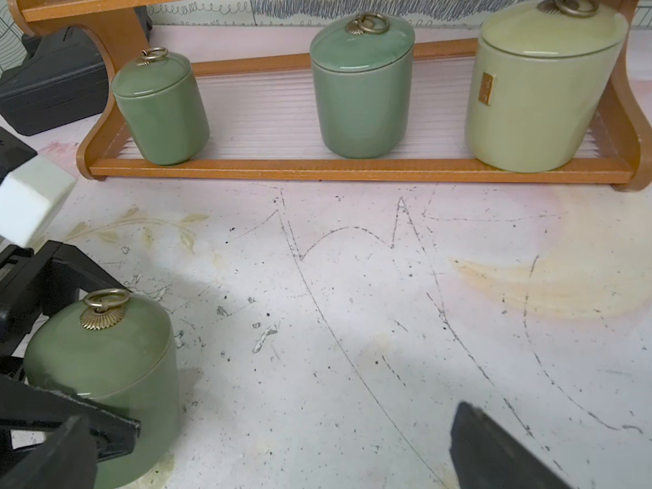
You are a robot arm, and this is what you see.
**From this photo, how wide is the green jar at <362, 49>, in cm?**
7.4 centimeters

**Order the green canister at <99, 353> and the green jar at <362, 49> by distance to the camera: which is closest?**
the green canister

